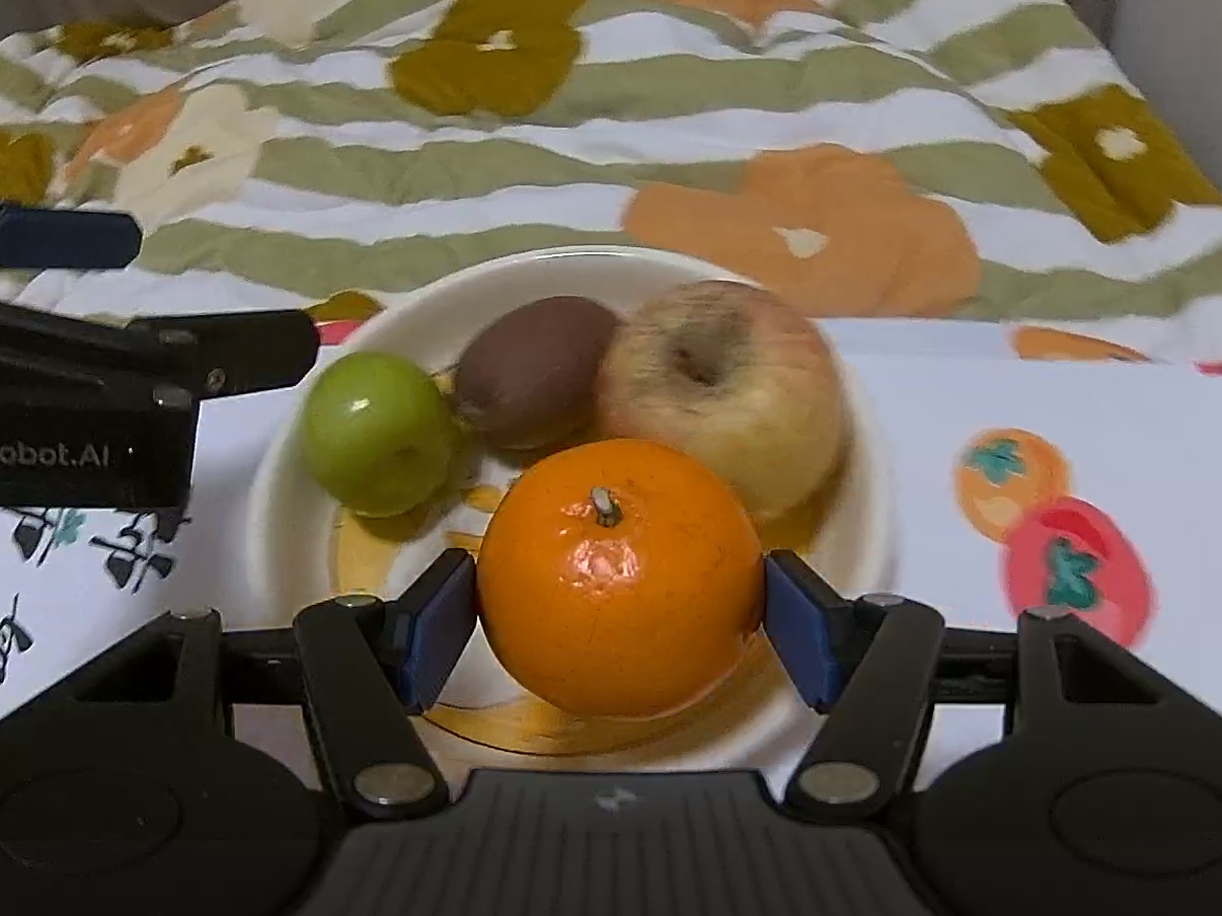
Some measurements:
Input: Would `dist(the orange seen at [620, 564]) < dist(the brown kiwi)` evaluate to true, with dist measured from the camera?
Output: yes
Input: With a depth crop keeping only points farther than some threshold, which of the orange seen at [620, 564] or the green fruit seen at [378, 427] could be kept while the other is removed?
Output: the green fruit
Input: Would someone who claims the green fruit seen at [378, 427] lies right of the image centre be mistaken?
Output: yes
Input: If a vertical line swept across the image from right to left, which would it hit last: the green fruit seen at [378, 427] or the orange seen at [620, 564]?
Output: the green fruit
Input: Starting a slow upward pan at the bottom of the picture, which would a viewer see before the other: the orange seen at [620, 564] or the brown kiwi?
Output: the orange
